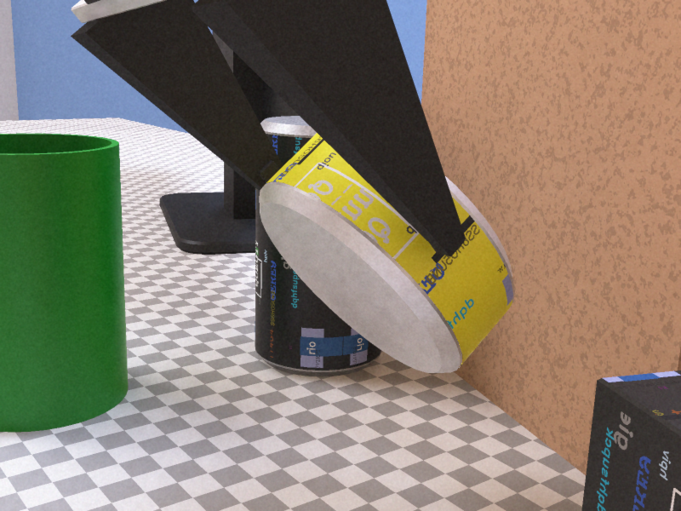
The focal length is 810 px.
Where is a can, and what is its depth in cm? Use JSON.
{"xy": [386, 261], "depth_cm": 22.2}
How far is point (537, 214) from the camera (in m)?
0.334
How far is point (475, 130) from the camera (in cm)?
37.8
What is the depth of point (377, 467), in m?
0.316
